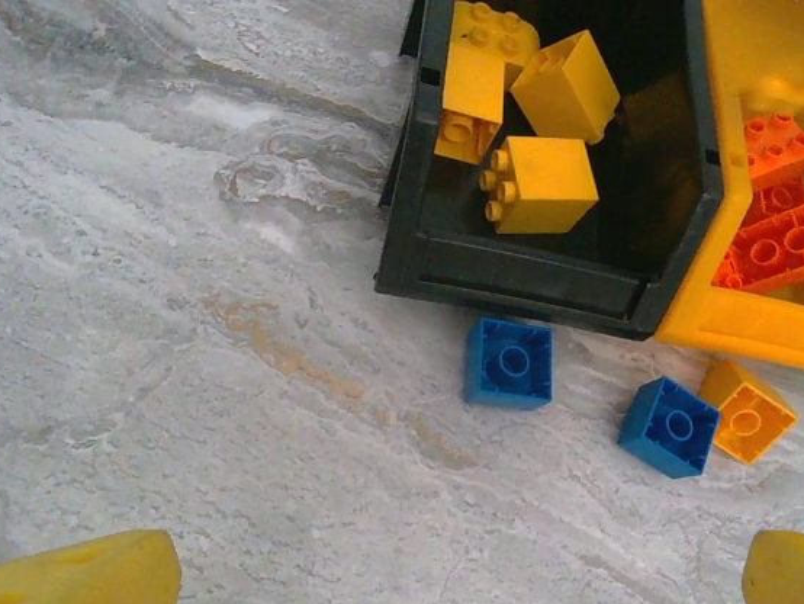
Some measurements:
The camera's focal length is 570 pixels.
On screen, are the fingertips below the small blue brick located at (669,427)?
Yes.

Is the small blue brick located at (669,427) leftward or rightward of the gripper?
Right.

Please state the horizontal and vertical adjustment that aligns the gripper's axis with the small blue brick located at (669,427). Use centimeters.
8.9 cm to the right and 6.2 cm down.

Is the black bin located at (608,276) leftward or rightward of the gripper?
Right.

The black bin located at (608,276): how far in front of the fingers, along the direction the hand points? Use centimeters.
14.9 cm.

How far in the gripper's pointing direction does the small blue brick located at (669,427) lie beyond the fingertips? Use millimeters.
135 mm.

